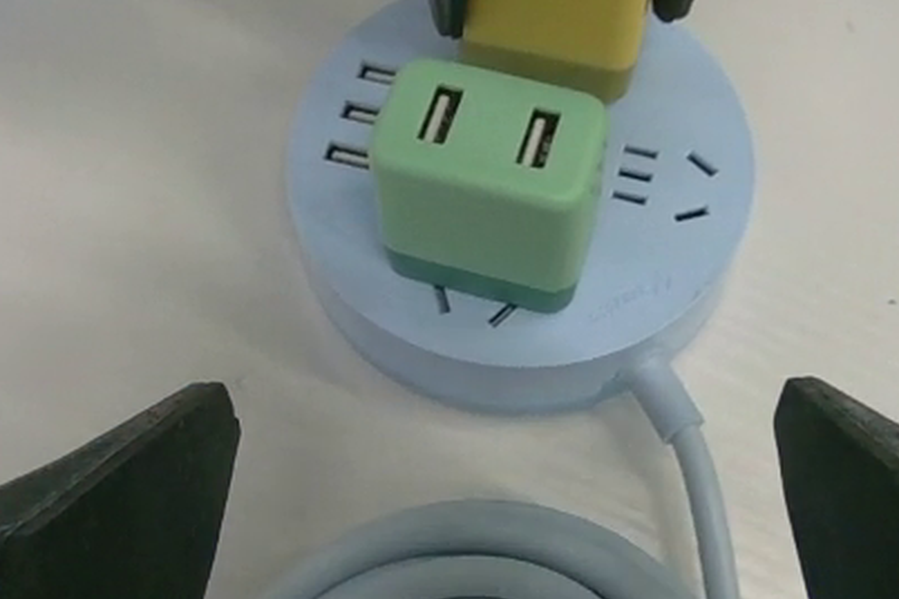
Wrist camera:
The plug at <486, 137> is approximately 40 millimeters in width.
Relative to the camera, the socket at <493, 356> sits at a depth of 199 millimeters.
The distance from the plug at <486, 137> to the socket at <493, 356> is 50 millimeters.
